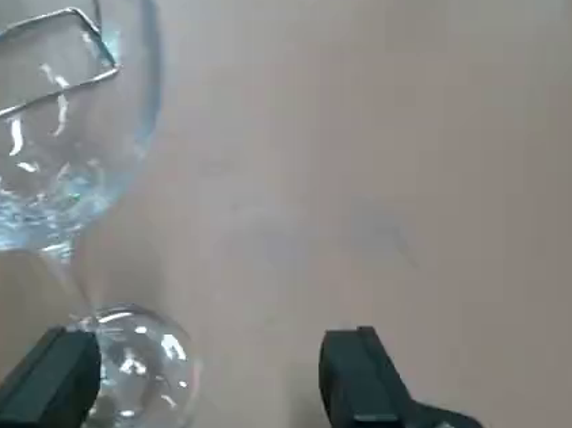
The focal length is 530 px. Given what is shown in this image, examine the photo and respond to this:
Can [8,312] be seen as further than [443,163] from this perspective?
No

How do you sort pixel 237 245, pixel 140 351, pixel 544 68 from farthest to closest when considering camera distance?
1. pixel 544 68
2. pixel 237 245
3. pixel 140 351

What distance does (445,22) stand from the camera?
450mm

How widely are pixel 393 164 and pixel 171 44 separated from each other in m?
0.22

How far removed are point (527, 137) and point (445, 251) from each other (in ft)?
0.39

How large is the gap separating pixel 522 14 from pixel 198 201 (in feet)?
1.16

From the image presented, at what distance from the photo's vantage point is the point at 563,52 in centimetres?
41.4

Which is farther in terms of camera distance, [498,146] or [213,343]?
[498,146]

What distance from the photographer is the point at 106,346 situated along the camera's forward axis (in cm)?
21.8

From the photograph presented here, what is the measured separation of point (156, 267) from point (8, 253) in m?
0.08

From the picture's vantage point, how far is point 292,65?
15.45 inches

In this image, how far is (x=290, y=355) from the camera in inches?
8.68

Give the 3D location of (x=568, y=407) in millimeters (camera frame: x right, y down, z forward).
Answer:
(106, 72, 210)

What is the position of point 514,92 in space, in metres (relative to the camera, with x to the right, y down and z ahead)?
(0.158, -0.085, 0.371)

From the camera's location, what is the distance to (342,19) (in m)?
0.45

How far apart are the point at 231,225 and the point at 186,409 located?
9.9 cm

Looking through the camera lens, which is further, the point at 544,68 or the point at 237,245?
the point at 544,68

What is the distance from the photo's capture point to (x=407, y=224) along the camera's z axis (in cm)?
27.7

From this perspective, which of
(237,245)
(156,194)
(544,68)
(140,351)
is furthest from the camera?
(544,68)

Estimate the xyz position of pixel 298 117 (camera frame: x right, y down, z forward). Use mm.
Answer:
(8, -64, 344)

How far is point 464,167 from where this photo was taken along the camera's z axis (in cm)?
31.1

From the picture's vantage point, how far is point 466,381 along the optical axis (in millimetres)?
216
